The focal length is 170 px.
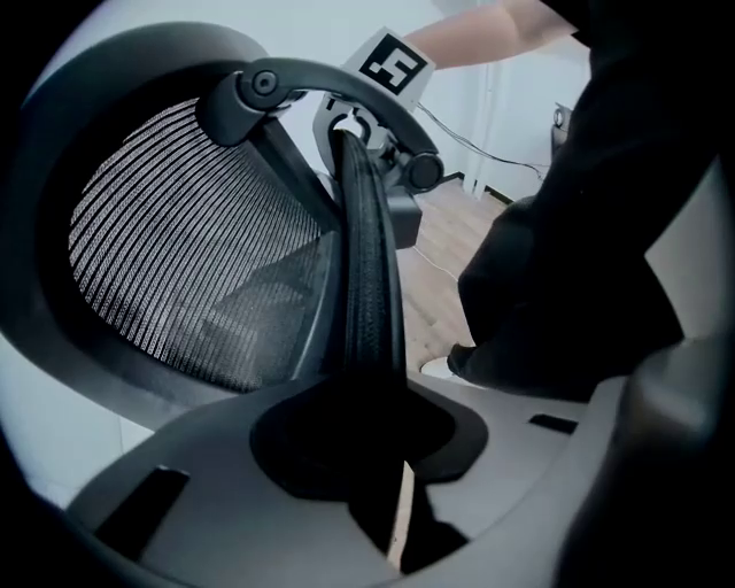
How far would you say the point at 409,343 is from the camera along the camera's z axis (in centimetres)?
104.0

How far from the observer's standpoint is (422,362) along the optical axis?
96.4cm
